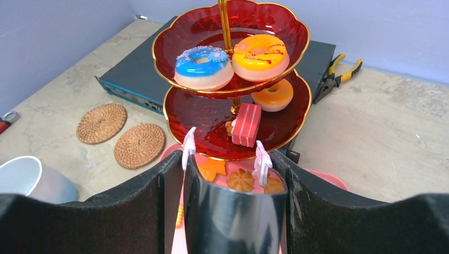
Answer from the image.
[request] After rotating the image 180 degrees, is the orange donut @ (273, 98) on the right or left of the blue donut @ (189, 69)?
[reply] left
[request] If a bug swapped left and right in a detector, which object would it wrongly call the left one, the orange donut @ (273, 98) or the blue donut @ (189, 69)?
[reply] the orange donut
